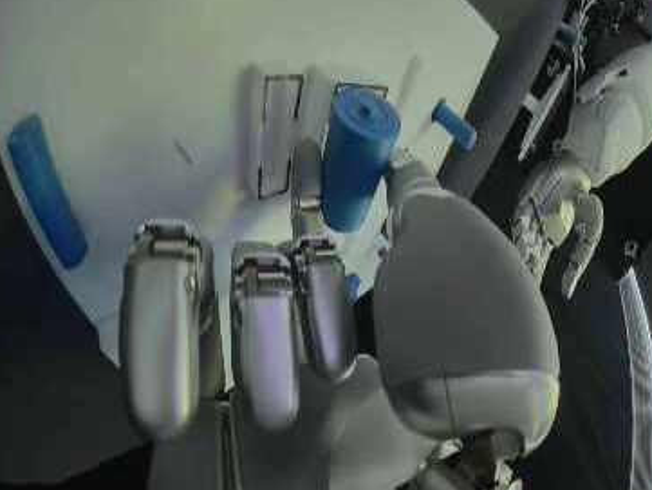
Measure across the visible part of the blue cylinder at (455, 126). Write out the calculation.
True span ≈ 4.3 cm
Edge pixels: (435, 106), (474, 144)
Apparent span = √((474 − 435)² + (144 − 106)²) = 54 px
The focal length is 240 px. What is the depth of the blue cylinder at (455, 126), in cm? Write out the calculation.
Distance from the camera = focal length × true span ÷ apparent span = 240 × 4.3 ÷ 54 = 19.1 cm
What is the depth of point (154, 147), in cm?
8.0
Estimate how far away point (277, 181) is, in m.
0.126
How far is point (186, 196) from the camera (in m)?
0.103
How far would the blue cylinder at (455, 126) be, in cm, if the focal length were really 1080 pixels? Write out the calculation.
Distance from the camera = focal length × true span ÷ apparent span = 1080 × 4.3 ÷ 54 = 86.0 cm
